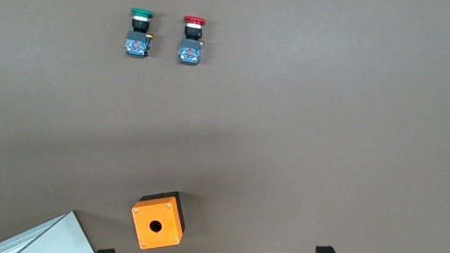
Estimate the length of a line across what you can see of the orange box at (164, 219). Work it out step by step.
Real size: about 8.6 cm
Opposite edges: (134, 224), (183, 216)
Size in pixels = sqrt((183 - 134)^2 + (224 - 216)^2) = 50 px
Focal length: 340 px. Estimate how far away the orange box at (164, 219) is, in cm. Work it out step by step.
Distance = focal length * real size / size in pixels = 340 * 8.6 / 50 = 58.5 cm
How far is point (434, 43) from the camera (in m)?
0.597
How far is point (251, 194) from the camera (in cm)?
64.5
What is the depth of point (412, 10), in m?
0.590
